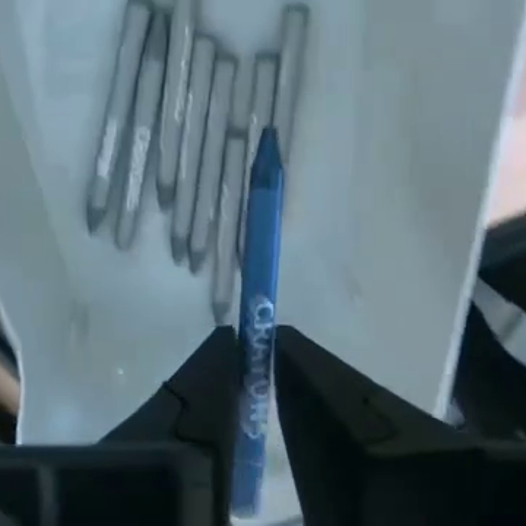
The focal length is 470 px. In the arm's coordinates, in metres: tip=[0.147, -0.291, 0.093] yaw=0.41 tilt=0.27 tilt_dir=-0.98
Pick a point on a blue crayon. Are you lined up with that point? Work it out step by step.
Blue crayon: at (262, 278)
Spot straight below the gripper: (225, 172)
Error right in the image ≈ 0.000 m
Error up in the image ≈ 0.022 m (measured in the arm's xy plane; from this camera angle, the point appears below the landing spot)
Image right, in the arm's axes = (cos(yaw), sin(yaw)) = (cos(0.41), sin(0.41)) = (0.917, 0.399)
Image up, in the arm's axes = (-sin(yaw), cos(yaw)) = (-0.399, 0.917)
Move = error right * image right + error up * image up = 0.000 * (0.917, 0.399) + 0.022 * (-0.399, 0.917) = (-0.009, 0.020) m
New position = tip + move = (0.147, -0.291) + (-0.009, 0.020) = (0.138, -0.271) m
Length of the move = sqrt((-0.009)^2 + 0.020^2) = 0.022 m
Lined up (within 0.02 m)? 0.022 >= 0.02, so no
